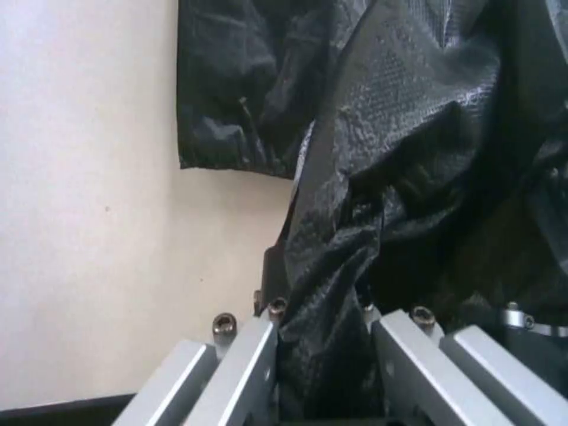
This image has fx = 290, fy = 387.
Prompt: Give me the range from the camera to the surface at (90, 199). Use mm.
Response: 404 mm

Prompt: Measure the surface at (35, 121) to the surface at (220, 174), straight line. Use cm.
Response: 23.4 cm

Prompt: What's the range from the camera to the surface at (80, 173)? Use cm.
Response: 38.8 cm

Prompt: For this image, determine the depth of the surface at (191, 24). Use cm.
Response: 30.1 cm

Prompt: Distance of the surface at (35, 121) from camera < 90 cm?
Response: yes

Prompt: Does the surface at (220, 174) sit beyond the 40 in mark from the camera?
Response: no

